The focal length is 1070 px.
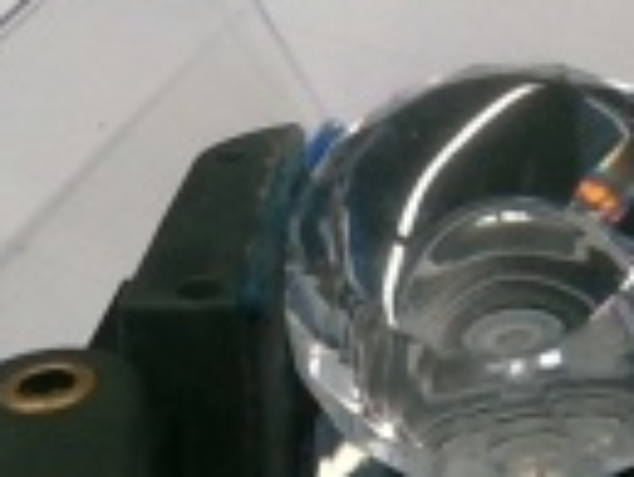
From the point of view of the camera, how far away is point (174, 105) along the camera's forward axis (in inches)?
11.35

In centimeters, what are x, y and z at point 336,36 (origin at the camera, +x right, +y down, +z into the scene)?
(0.8, -6.9, 37.1)

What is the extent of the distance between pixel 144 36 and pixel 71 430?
0.701 feet

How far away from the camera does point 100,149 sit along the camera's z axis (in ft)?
0.90

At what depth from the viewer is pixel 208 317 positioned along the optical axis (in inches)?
3.15

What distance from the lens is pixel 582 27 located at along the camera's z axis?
355 mm

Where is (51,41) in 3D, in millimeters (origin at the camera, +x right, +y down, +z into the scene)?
(-60, -45, 257)

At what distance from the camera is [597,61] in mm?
344

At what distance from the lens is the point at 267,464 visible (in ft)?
0.28

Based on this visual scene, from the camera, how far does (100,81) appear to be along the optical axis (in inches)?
10.60

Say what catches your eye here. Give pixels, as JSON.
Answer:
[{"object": "faceted crystal-knob stamp", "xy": [513, 277]}]

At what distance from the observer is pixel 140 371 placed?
3.21 inches
